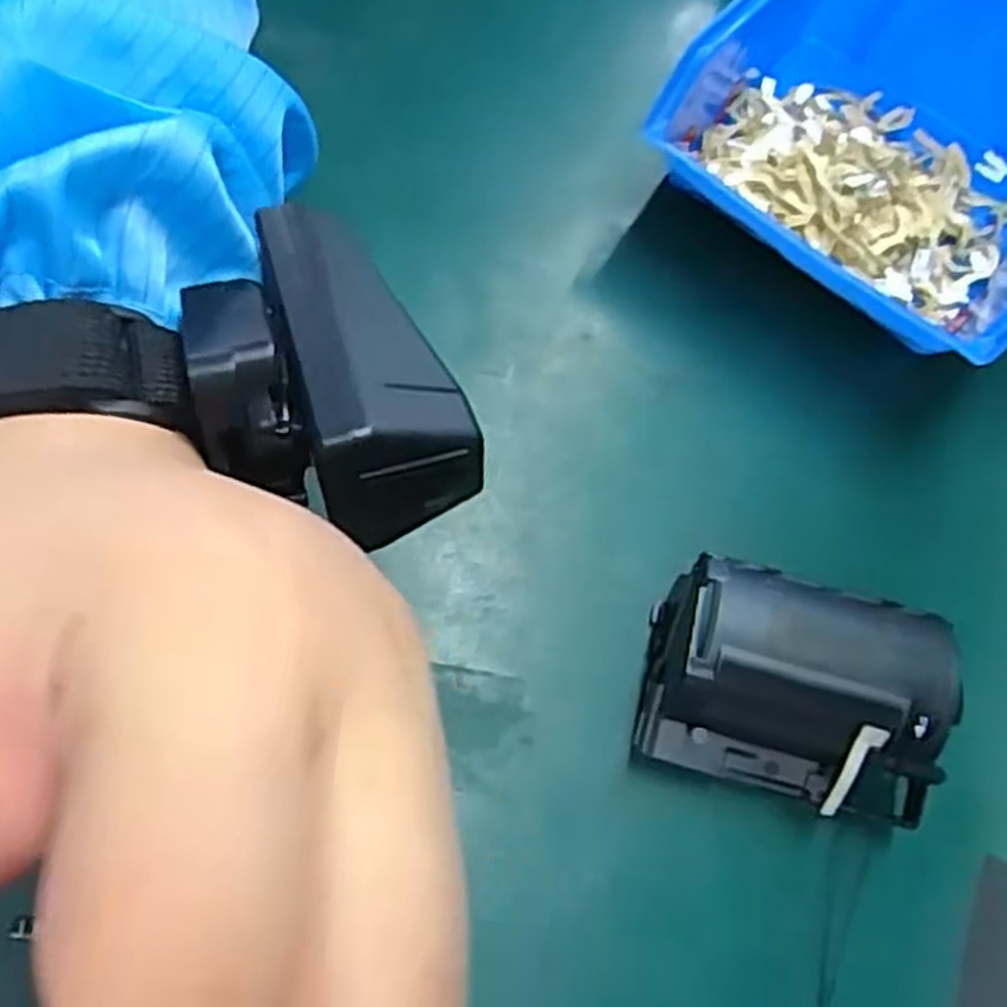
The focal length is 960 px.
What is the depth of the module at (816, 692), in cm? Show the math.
Edge pixels: (648, 632), (961, 716)
Physical span ≈ 8.1 cm
Span in the image = √((961 − 648)² + (716 − 632)²) = 324 px
Depth = focal length × physical span / span in the image = 960 × 8.1 / 324 = 24.0 cm
